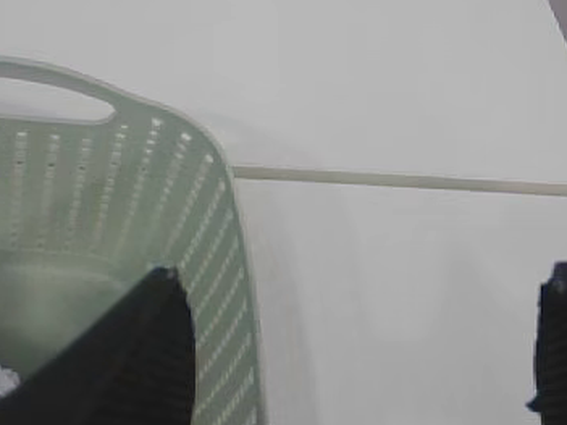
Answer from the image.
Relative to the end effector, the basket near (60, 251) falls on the left.
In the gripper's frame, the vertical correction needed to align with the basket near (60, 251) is 0.11m down.
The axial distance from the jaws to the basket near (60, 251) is 0.17m.
